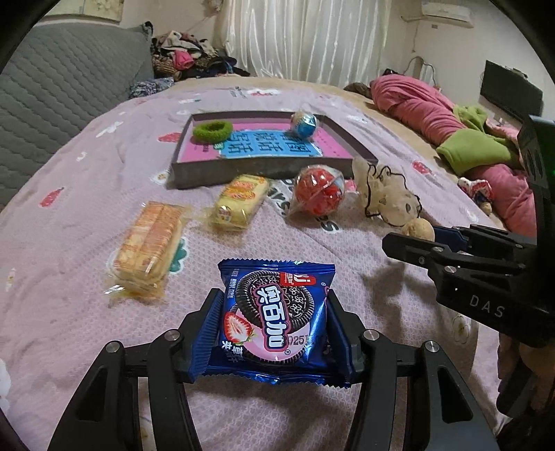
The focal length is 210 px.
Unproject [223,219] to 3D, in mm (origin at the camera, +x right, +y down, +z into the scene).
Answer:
(-44, -16, 185)

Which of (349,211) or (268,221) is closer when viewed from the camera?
(268,221)

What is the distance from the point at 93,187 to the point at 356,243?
35.3cm

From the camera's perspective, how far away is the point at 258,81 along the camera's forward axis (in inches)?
41.97

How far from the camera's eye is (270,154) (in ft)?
1.047

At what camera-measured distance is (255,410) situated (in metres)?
0.093

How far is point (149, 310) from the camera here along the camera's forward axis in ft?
0.432

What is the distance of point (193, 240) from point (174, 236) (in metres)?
0.020

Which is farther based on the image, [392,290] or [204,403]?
[392,290]

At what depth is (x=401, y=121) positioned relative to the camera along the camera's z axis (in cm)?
75.6

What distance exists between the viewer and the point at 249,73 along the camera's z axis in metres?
1.681

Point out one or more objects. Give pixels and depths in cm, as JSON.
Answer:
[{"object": "blue cookie packet", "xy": [276, 312], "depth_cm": 9.6}]

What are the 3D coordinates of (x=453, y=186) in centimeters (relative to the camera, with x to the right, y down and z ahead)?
(40.8, -11.7, 35.0)

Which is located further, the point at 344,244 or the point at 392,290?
the point at 344,244

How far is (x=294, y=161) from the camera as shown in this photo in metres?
0.267

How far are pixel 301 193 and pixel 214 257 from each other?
0.099 m

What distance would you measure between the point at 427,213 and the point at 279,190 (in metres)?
0.204

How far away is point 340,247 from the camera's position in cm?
19.0
